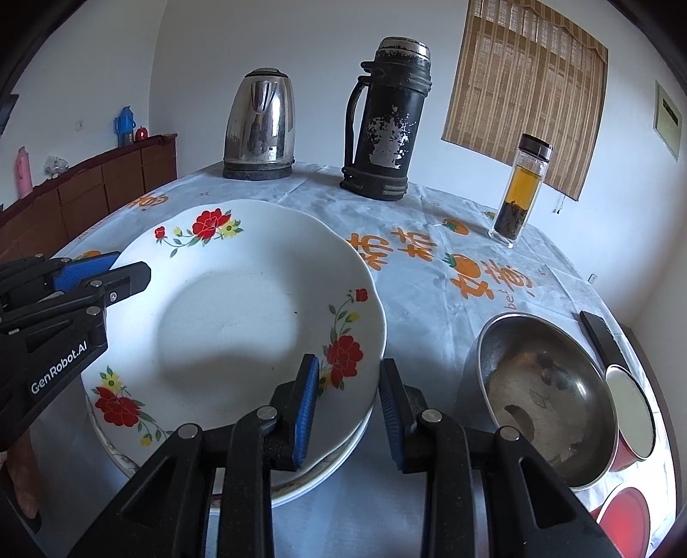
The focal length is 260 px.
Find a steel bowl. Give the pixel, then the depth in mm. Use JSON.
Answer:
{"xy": [541, 395], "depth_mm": 135}

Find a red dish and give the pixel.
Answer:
(627, 519)

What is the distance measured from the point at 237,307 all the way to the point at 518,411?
0.653 feet

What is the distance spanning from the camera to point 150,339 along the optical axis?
5.28 inches

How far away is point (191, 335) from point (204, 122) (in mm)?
2267

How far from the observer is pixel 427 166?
155.2 cm

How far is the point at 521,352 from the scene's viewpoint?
0.152 metres

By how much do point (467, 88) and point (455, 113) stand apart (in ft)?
0.718

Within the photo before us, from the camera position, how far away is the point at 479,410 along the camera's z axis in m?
0.102

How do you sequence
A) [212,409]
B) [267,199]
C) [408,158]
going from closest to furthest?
1. [212,409]
2. [267,199]
3. [408,158]

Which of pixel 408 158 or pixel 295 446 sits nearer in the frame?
pixel 295 446

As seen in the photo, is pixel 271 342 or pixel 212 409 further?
pixel 271 342

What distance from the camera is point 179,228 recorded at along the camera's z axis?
0.508 ft

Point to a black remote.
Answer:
[601,339]

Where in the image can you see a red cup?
(630, 412)

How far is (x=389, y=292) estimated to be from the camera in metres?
0.252

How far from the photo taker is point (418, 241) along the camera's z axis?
35.4 centimetres

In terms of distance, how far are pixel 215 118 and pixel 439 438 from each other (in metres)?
2.312

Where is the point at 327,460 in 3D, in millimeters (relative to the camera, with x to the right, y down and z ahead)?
(-8, 67, 93)

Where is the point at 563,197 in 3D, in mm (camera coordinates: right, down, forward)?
(1600, -725, 1347)

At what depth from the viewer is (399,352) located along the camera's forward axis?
0.195m
